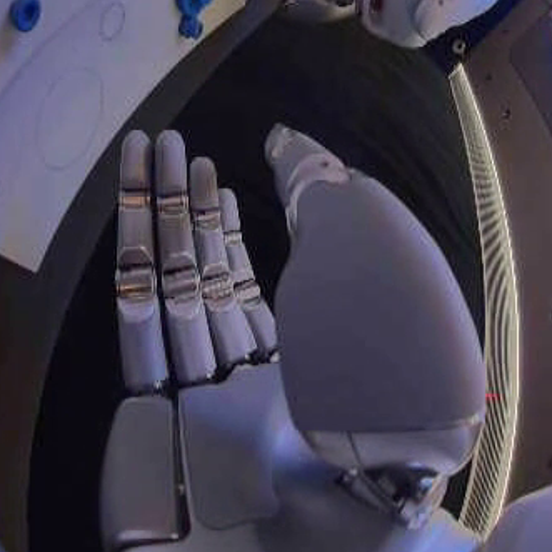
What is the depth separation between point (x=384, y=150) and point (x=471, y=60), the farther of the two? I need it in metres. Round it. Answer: Looks like 0.43 meters.
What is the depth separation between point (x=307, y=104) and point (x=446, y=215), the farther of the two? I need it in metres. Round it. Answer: Looks like 0.19 meters.
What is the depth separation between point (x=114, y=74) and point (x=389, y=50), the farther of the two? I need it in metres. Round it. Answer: Looks like 1.12 meters.
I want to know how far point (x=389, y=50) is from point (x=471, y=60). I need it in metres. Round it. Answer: Around 1.39 meters.
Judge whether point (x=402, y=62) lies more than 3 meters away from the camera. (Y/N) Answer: N
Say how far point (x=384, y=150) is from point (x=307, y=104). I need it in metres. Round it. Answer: roughly 0.44 meters
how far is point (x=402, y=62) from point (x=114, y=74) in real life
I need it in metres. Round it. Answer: Straight line: 2.04 meters.
